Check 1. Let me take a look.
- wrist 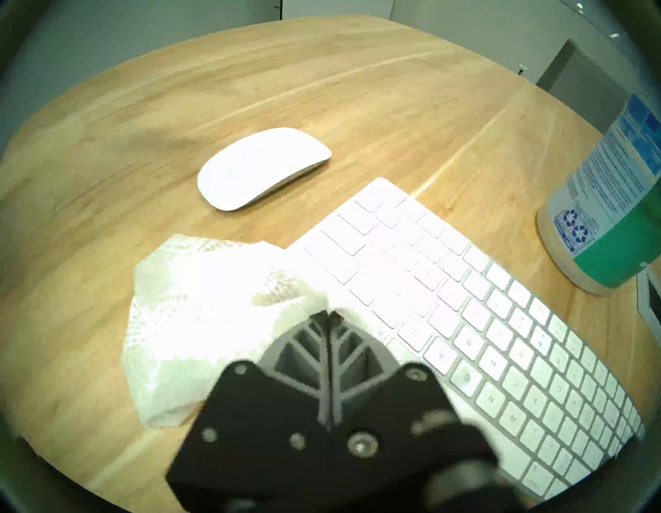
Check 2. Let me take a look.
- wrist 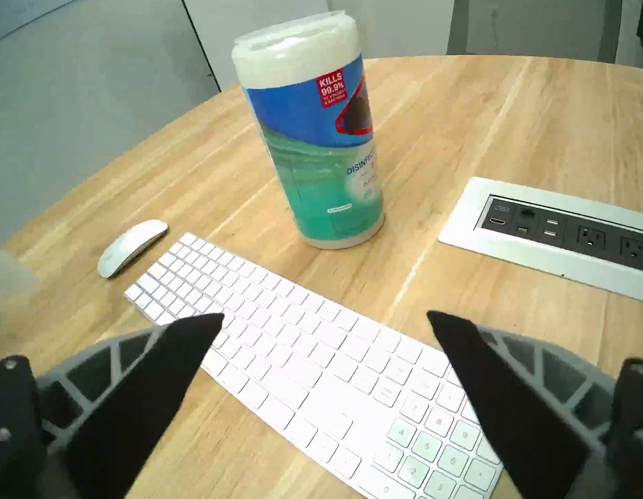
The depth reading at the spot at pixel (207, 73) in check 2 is 2016 millimeters.
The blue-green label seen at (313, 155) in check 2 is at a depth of 279 millimeters.
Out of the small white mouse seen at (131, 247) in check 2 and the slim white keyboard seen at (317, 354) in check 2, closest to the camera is the slim white keyboard.
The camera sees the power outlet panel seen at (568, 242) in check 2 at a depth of 299 millimeters.
